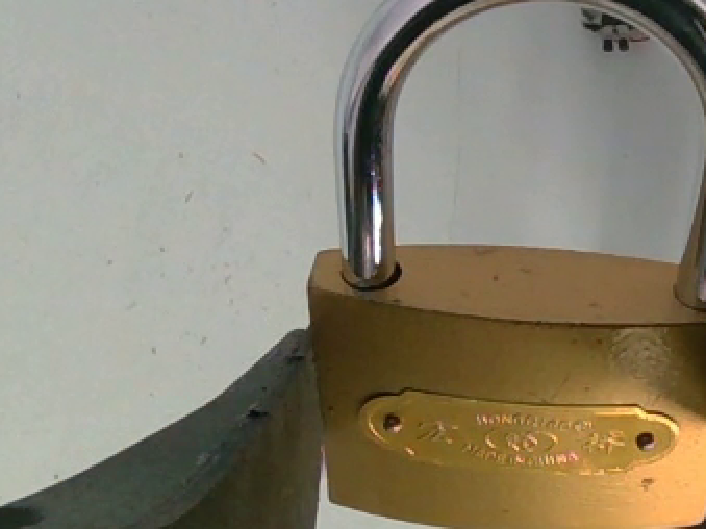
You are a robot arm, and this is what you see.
> So which is further, point 242,55 or the brass padlock @ 532,392? Tell me briefly.
Of point 242,55 and the brass padlock @ 532,392, the camera is farther from point 242,55.
> Point 427,255 vs point 161,394, which is nearer the lens? Tell me briefly.
The nearer to the camera, of point 427,255 and point 161,394, is point 427,255.
> Let me know how far beyond point 242,32 point 505,65 sits along the viewing direction. A rough figure will do. Tell me briefly.
How much farther point 505,65 is than point 242,32 from the camera: 9 cm.
> how much farther is point 67,5 compared to point 290,505
A rough figure will do. Tell me briefly.
Subtracting the depth of point 290,505 from that of point 67,5 gives 26 cm.
> Measure how far the brass padlock @ 532,392 and point 290,505 are from each other. A rough figure will do. Tell me briefly.
The estimated distance from point 290,505 to the brass padlock @ 532,392 is 4 cm.
